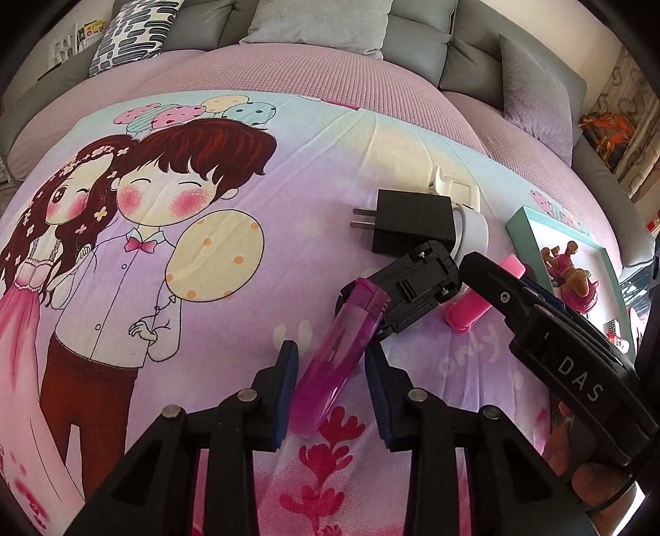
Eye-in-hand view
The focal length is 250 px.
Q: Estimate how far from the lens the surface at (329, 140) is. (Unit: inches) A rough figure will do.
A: 8 in.
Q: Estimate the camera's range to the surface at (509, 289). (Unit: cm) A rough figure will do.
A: 9 cm.
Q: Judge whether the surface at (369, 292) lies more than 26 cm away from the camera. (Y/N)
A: N.
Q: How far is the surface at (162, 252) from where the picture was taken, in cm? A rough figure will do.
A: 13 cm.
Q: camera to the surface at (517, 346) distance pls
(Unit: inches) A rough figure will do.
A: 3 in.
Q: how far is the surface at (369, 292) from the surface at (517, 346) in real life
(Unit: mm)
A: 69 mm.
